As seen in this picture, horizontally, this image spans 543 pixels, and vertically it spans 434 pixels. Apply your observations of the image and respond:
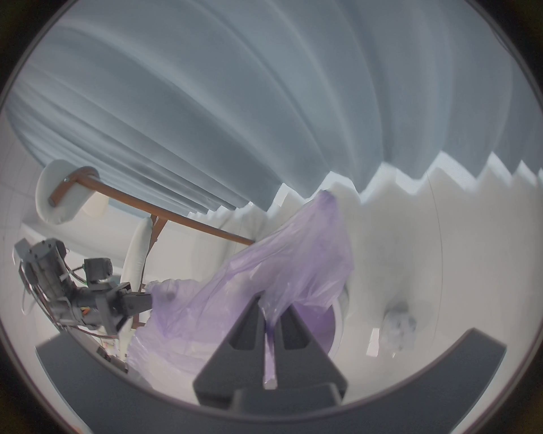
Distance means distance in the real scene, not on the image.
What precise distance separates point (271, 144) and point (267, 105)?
9.0 cm

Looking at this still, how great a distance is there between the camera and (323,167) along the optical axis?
1.451 feet

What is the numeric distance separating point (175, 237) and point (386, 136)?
5.165ft

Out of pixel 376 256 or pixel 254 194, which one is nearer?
pixel 376 256

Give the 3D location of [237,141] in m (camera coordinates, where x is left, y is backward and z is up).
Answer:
(0.103, -0.413, 0.234)

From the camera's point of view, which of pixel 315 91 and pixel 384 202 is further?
pixel 384 202

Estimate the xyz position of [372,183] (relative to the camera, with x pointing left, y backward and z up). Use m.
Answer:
(-0.311, -0.393, 0.107)

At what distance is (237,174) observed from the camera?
47.5 centimetres

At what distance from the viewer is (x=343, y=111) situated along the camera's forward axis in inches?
7.73

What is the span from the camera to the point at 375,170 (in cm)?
36.9

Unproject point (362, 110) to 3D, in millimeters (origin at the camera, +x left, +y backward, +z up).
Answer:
(-166, -201, 194)

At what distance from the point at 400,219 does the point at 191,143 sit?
1.979 ft

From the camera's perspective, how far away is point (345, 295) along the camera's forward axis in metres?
0.353

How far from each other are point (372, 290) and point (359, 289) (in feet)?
0.116

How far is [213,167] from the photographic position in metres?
0.416

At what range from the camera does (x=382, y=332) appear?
24.4 centimetres

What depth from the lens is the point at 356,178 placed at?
36.1 cm

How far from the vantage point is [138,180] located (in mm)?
596

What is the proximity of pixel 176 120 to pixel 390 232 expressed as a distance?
2.079ft

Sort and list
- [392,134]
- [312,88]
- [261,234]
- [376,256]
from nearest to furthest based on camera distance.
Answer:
1. [312,88]
2. [392,134]
3. [376,256]
4. [261,234]

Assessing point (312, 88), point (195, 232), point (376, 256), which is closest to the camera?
point (312, 88)

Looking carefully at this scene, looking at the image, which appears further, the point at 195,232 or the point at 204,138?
the point at 195,232

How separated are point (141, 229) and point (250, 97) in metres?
0.475
